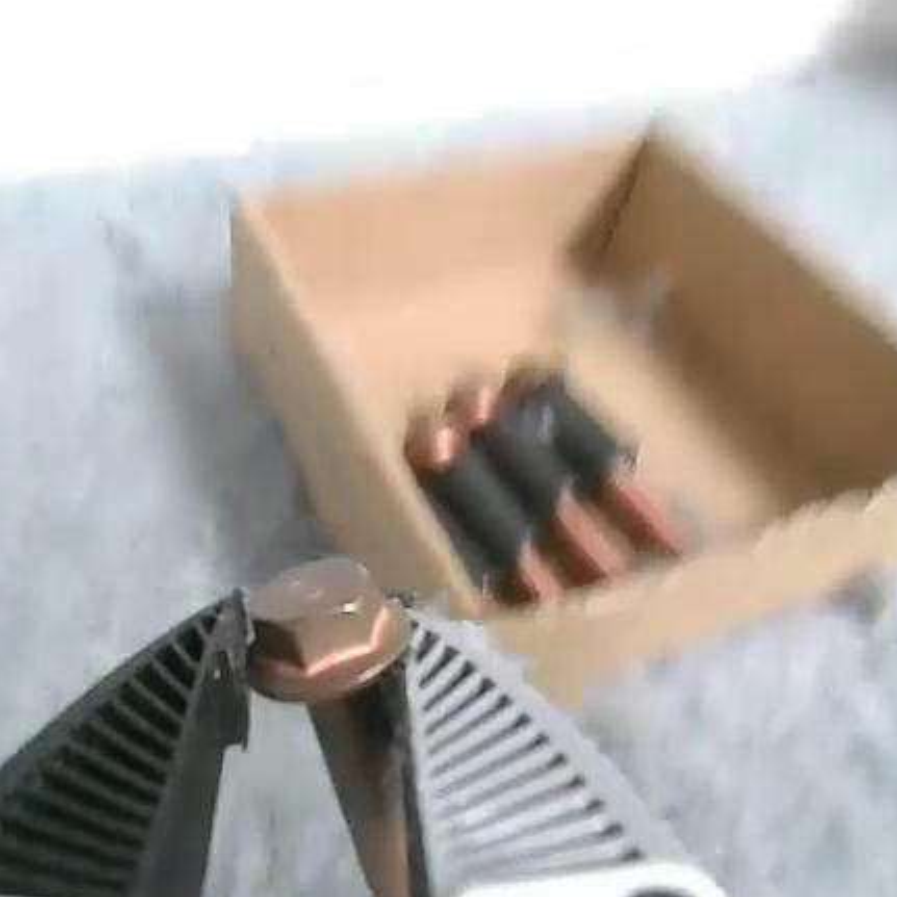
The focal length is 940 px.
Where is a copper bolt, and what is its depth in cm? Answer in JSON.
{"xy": [317, 619], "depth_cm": 11.0}
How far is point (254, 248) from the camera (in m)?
0.265
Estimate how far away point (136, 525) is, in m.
0.266
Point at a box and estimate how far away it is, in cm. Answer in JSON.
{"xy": [338, 386], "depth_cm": 22.5}
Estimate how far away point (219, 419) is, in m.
0.297
